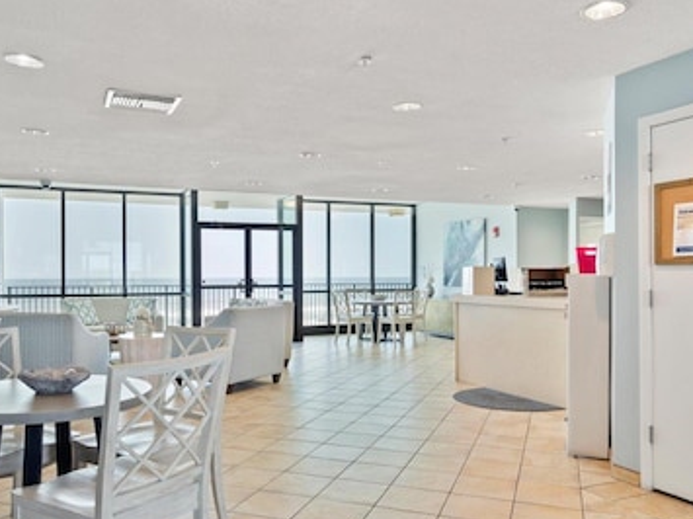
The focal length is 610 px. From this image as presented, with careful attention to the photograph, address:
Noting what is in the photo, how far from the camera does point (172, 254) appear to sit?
10.0 m

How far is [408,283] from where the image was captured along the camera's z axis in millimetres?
12554

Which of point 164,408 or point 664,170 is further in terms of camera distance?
point 664,170

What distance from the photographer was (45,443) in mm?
2709

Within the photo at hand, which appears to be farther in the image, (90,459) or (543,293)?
(543,293)

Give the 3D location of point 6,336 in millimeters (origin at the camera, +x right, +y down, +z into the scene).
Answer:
(-1780, 404, 3114)

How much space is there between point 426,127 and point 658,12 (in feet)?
7.51

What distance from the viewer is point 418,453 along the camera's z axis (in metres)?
4.10

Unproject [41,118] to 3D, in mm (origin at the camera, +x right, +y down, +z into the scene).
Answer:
(-2315, -1071, 4569)

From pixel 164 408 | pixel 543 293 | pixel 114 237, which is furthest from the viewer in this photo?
pixel 114 237

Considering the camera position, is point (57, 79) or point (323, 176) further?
point (323, 176)

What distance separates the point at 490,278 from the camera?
729cm

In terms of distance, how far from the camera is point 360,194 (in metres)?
9.37

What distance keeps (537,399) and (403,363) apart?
251 centimetres

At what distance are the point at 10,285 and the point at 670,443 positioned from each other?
8973mm

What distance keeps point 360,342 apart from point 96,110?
6.52m

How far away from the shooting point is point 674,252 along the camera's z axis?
11.0ft

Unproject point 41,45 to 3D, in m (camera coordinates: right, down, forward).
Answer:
(-1.58, -1.11, 3.14)

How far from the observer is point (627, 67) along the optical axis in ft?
11.7

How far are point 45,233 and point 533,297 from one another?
7302 millimetres

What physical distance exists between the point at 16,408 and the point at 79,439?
2.14ft

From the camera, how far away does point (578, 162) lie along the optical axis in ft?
21.9

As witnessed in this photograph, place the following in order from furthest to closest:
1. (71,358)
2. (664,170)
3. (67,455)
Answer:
(71,358) > (664,170) > (67,455)
